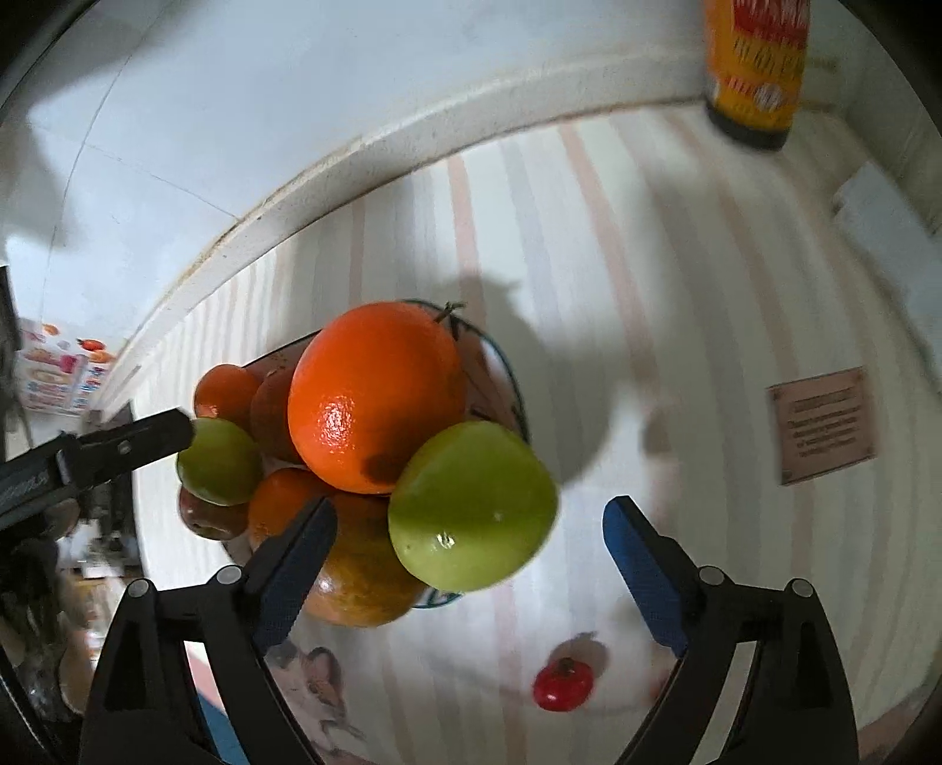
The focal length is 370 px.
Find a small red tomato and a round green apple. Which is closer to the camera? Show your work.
Small red tomato: at (563, 683), depth: about 13.4 cm
Round green apple: at (471, 506), depth: about 10.5 cm
Depths: 10.5 < 13.4
Answer: round green apple
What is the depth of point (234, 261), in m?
0.279
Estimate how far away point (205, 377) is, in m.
0.211
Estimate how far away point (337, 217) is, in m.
0.263
